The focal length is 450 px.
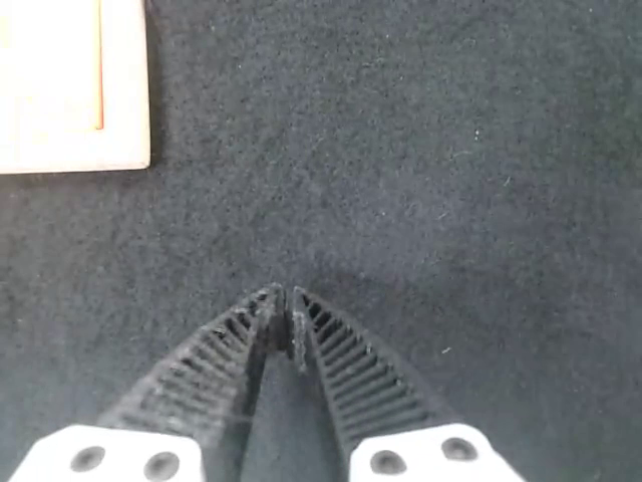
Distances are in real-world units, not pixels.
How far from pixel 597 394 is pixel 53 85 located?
0.607 ft

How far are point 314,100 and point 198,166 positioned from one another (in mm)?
41

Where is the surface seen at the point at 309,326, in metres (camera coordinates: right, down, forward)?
(-0.001, 0.022, 0.107)

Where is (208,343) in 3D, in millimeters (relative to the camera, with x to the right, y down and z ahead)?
(-23, 24, 99)

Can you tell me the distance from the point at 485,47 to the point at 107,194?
0.124 m

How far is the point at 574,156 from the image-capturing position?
5.67 inches

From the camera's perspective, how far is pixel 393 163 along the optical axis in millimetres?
140

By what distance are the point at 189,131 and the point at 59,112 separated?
3.6 centimetres

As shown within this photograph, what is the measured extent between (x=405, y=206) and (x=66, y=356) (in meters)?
0.108

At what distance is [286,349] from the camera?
0.410 ft

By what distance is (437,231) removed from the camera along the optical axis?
13.9cm

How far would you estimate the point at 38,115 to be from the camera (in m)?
0.130

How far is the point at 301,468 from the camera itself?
0.131 metres

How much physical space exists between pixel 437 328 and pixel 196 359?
0.075 metres

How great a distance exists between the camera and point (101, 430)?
76 mm

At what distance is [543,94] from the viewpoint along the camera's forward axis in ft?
0.475

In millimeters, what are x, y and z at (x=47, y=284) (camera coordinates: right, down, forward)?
(-77, 15, 131)

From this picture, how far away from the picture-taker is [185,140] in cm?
13.7
